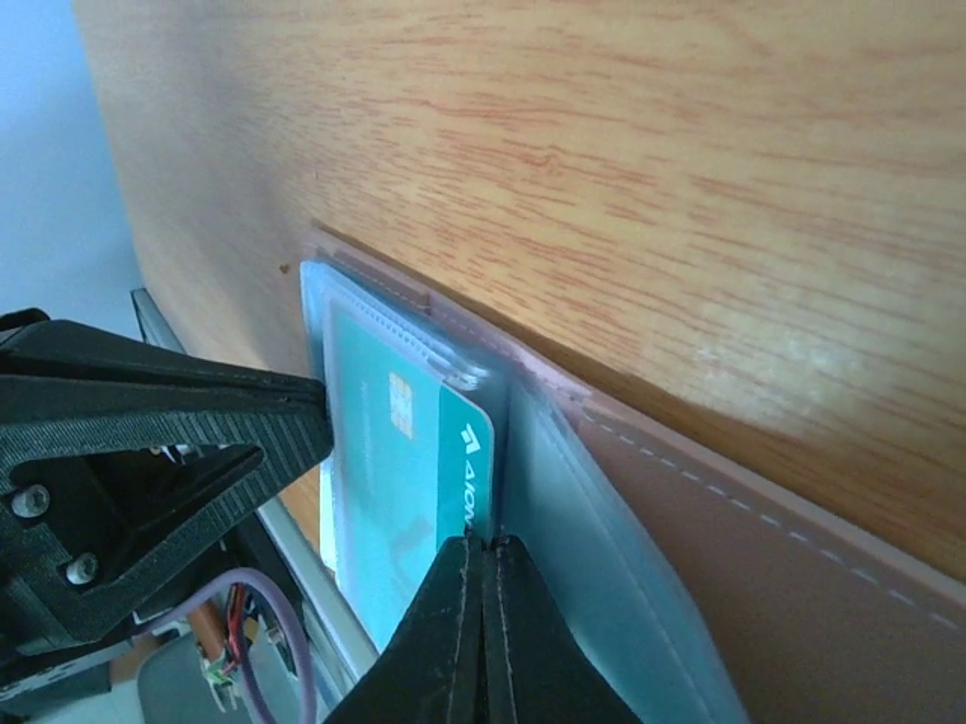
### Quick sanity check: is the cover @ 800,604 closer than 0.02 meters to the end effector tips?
no

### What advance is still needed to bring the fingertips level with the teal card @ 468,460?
Around 0.008 meters to go.

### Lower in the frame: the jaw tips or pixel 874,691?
In the frame, pixel 874,691 appears lower than the jaw tips.

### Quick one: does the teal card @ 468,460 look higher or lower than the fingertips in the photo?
The teal card @ 468,460 is higher in the photo.

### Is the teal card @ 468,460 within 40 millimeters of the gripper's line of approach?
yes

